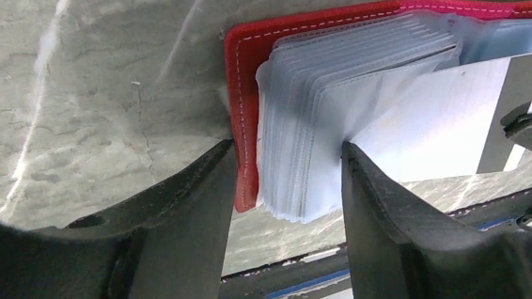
end effector lateral offset to the red cover at x=252, y=37 (millimetres; use signs: + is right): -10
the red cover at x=252, y=37 depth along approach from the gripper tips (millimetres): 9
